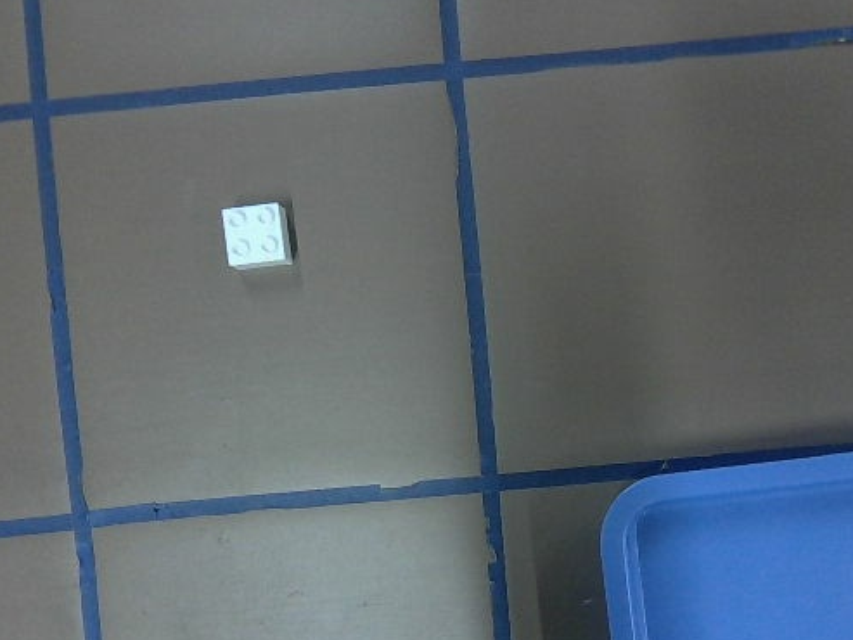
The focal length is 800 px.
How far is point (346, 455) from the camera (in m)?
0.467
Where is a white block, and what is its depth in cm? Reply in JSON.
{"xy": [255, 229], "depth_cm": 44.6}
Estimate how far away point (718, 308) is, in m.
0.463
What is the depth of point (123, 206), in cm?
46.4
